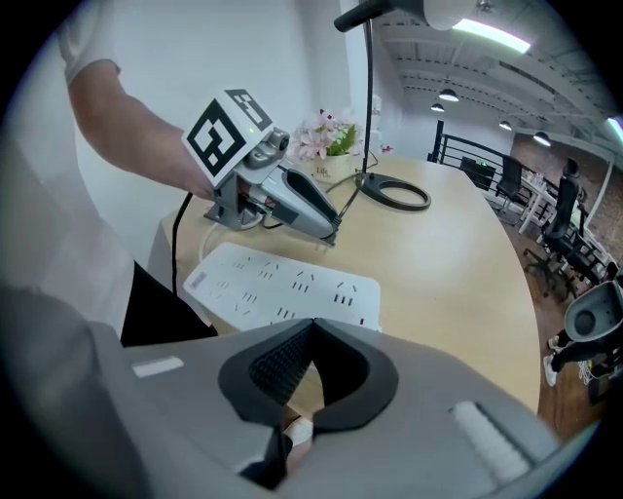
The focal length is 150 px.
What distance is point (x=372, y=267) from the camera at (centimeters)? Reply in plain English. From the lens, point (x=372, y=267) is about 18.4 cm away.
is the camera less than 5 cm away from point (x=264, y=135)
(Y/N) N
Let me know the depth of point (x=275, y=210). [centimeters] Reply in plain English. Point (x=275, y=210) sits 15.7 cm from the camera.
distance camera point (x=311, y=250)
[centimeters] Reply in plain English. From the lens, point (x=311, y=250) is about 21.8 cm away.
